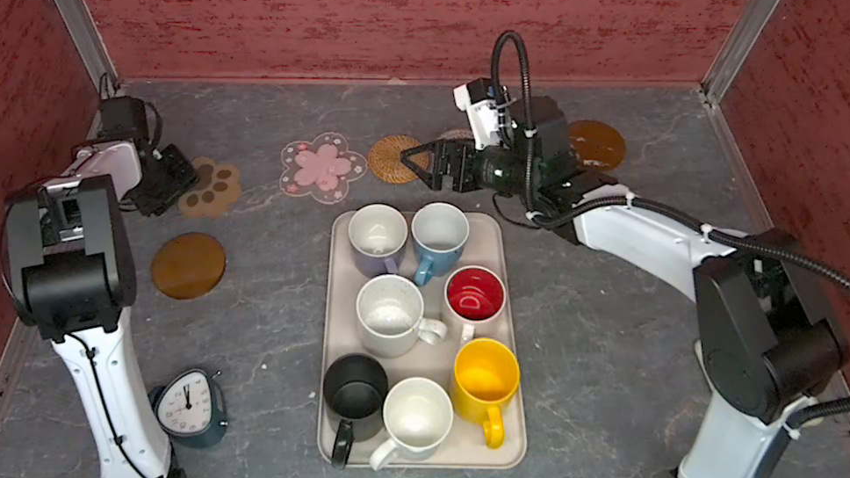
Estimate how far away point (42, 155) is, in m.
1.065
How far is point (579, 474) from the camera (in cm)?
80.5
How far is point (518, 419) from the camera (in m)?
0.841
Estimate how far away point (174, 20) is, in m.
1.166
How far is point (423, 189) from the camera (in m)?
1.087
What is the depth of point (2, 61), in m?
0.944
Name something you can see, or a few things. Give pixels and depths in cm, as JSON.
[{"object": "blue mug", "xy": [441, 231], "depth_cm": 95.7}, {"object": "pink flower coaster", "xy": [322, 168], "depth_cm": 111.3}, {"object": "brown glossy round coaster", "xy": [595, 143], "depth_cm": 113.6}, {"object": "brown wicker round coaster", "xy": [385, 161], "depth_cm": 111.4}, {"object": "white mug purple outside", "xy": [378, 233], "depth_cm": 98.9}, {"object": "beige serving tray", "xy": [418, 363], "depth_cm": 88.8}]
